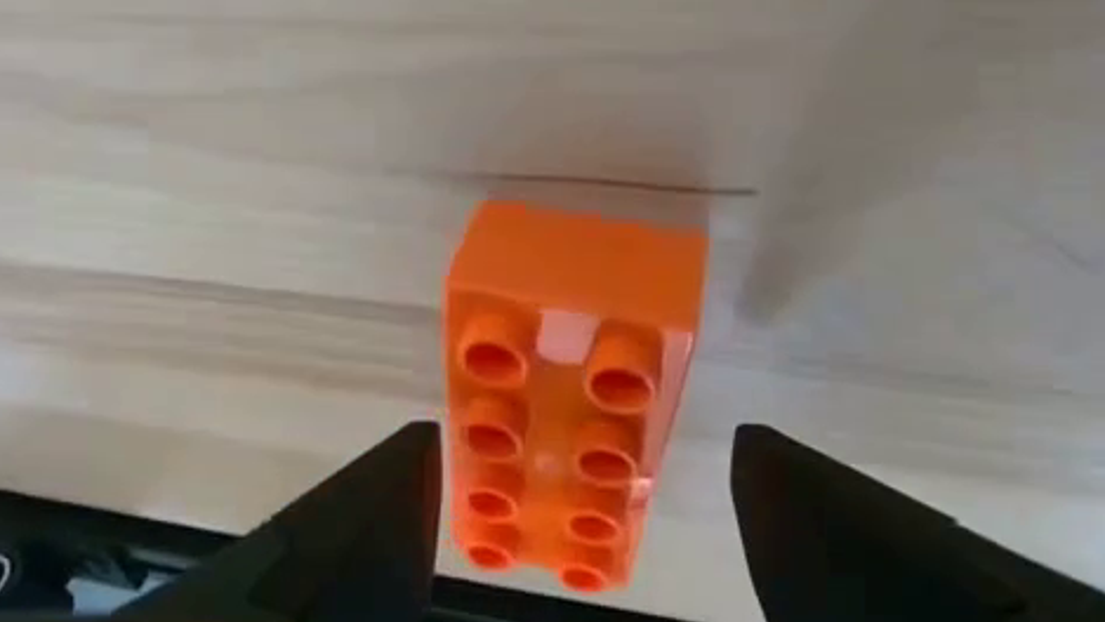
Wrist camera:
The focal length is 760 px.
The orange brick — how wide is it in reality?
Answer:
Approx. 31mm.
